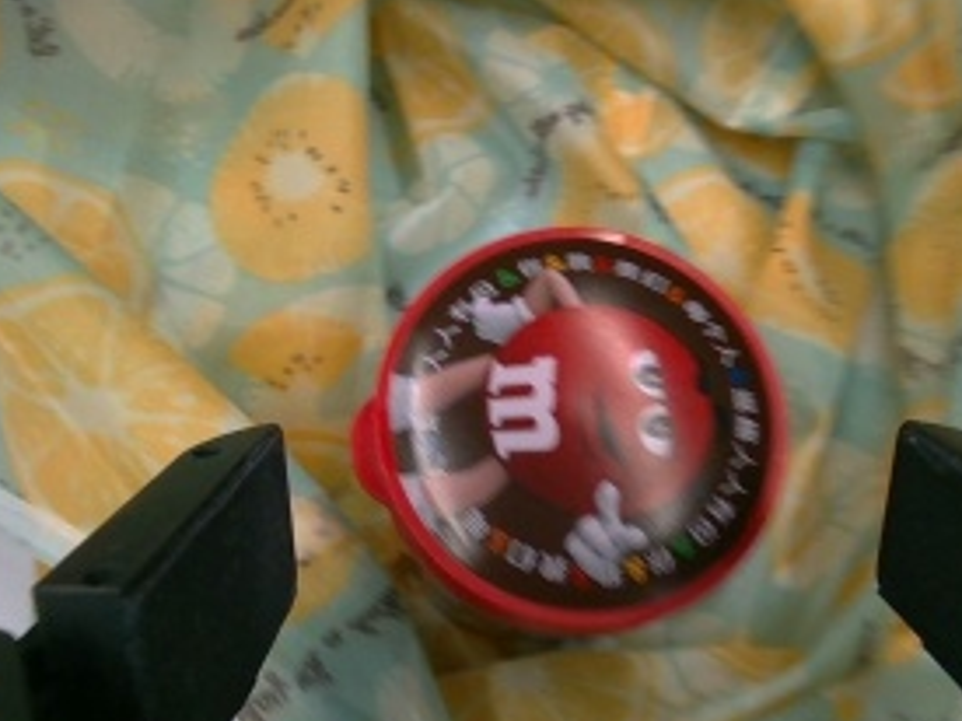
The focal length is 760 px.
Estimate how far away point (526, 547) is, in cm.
11.2
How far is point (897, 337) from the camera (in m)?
0.185
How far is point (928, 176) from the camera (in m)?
0.187
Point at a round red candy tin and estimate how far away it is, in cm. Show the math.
Location: (568, 435)
Edges: (391, 341), (761, 525)
Apparent size = √((761 - 391)² + (525 - 341)²) = 413 px
Actual size ≈ 6.4 cm
Depth = focal length × actual size / apparent size = 760 × 6.4 / 413 = 11.8 cm
